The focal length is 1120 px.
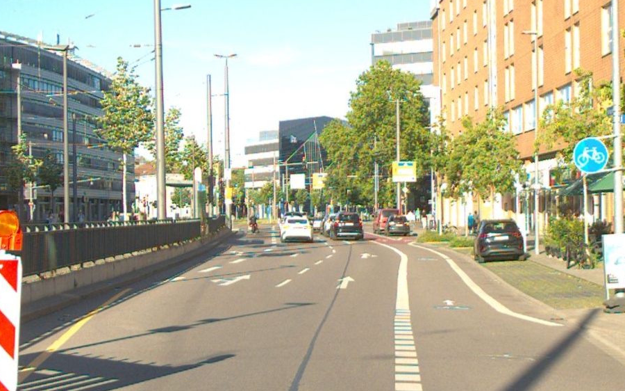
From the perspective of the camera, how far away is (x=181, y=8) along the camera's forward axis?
135ft

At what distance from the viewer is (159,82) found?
135ft

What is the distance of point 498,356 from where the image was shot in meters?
13.2

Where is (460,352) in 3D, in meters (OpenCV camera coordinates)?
(1.80, 1.81, 13.61)

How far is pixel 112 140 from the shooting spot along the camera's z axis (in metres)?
35.1

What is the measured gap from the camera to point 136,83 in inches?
1407

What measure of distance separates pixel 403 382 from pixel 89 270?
14840 millimetres

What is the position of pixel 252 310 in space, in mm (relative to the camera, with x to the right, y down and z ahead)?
(-1063, 1942, 19876)

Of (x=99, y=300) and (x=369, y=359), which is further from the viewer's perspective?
(x=99, y=300)

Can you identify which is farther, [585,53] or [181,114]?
[585,53]

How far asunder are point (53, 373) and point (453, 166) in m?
47.2

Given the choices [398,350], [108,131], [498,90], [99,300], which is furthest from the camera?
[498,90]

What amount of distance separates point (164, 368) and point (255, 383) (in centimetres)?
147

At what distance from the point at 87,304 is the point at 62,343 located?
7.13 meters

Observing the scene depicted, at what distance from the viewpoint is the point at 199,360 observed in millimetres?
12465

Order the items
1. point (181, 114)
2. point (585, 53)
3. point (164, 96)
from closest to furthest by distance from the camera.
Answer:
point (164, 96) < point (181, 114) < point (585, 53)

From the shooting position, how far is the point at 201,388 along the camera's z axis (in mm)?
10314

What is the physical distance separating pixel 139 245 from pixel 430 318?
52.9ft

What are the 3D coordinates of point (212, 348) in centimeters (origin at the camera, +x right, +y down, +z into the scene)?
(-122, 177, 1360)

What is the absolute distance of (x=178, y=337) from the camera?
14.9 metres

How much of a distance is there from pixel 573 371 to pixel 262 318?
287 inches

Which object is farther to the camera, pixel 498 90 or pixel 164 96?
pixel 498 90

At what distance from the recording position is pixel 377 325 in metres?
17.1
